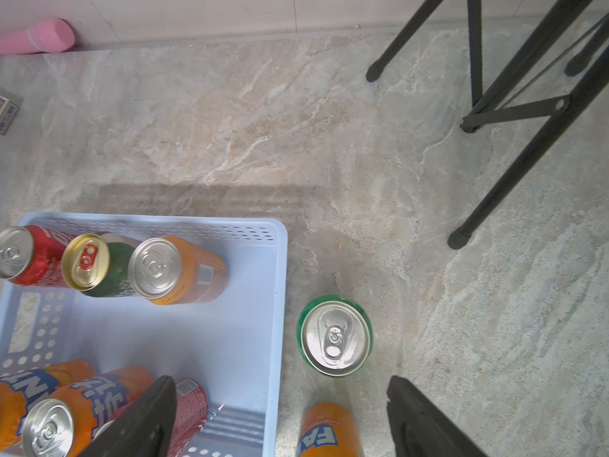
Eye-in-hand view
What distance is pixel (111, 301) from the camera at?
Pixel (111, 301) lies at roughly 13.5 inches from the camera.
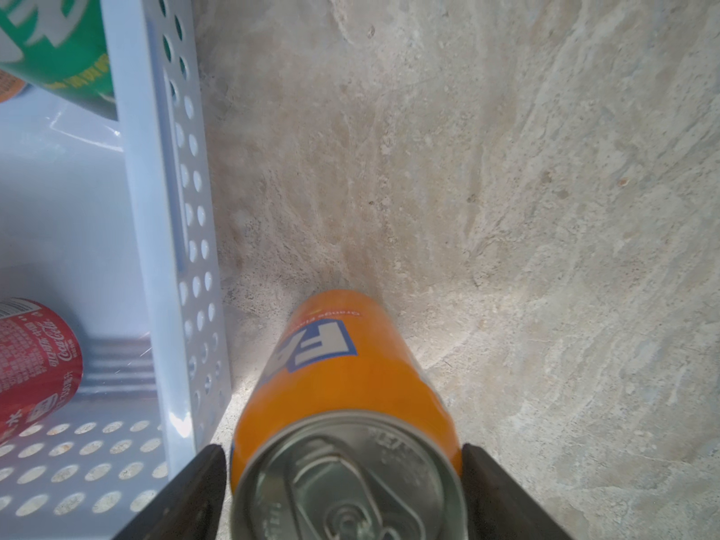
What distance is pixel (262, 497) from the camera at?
Pixel (262, 497) lies at roughly 2.9 inches from the camera.
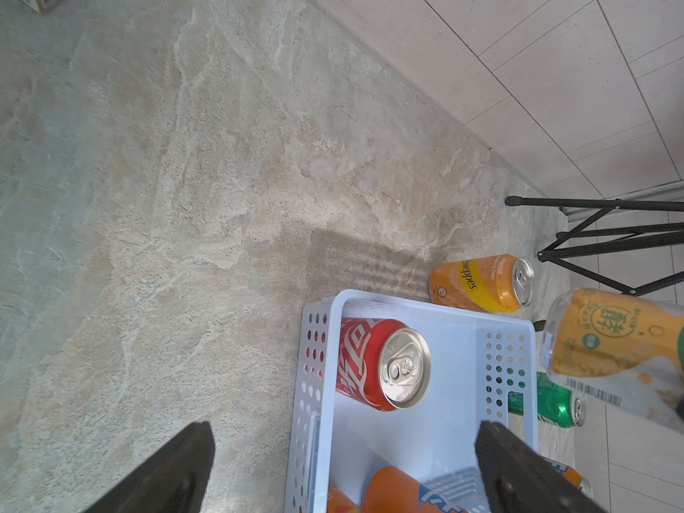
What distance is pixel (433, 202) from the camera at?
Pixel (433, 202) lies at roughly 16.7 inches from the camera.
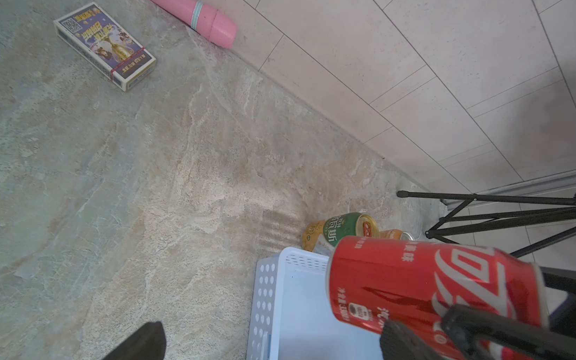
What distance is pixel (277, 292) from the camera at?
Pixel (277, 292) lies at roughly 10.0 inches from the camera.
